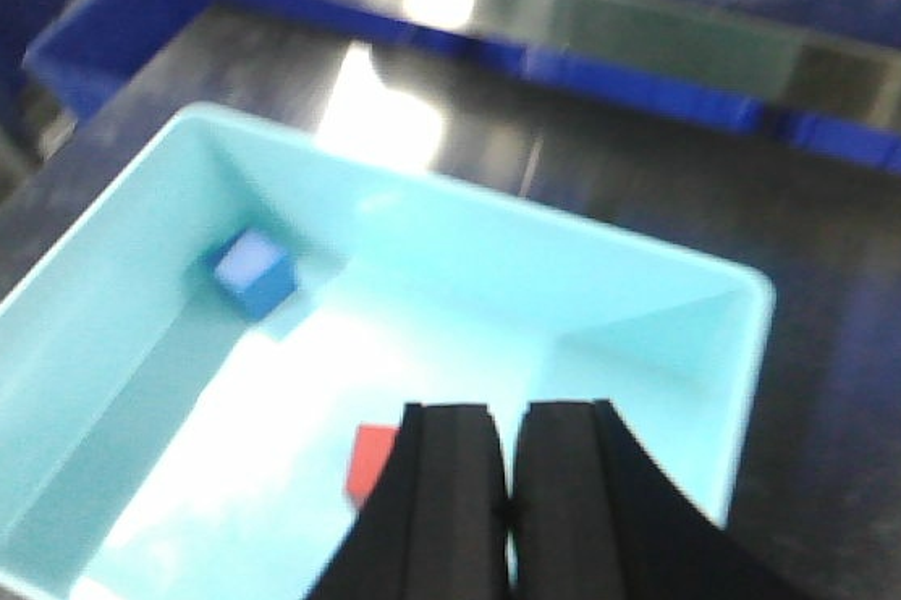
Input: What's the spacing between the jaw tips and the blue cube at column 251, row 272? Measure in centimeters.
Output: 37 cm away.
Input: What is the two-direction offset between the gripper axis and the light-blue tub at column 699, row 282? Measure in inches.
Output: Shift 4 in right and 3 in down.
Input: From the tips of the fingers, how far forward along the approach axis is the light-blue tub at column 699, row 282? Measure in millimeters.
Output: Approximately 247 mm.
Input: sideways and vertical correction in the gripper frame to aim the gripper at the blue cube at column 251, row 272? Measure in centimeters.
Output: It's 14 cm left and 11 cm down in the gripper's frame.
